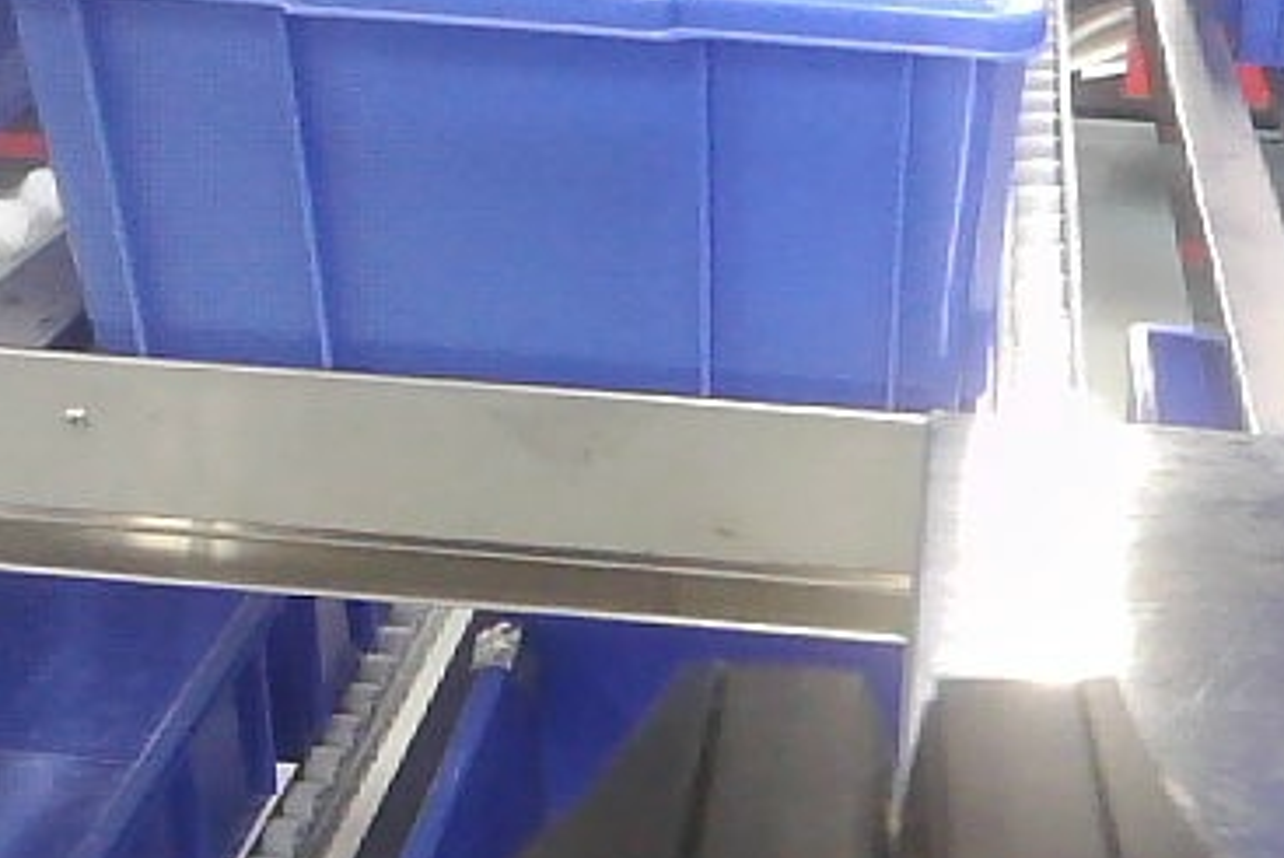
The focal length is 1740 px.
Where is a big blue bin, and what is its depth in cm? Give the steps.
Position in the image: (477, 54)
Edge pixels: (23, 16), (1014, 89)
Apparent size = sqrt((1014 - 23)^2 + (89 - 16)^2) = 994 px
True size ≈ 31.3 cm
Distance = focal length * true size / apparent size = 1740 * 31.3 / 994 = 54.8 cm
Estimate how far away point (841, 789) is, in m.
0.101
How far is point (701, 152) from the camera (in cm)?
55.0
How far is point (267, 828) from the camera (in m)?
1.147
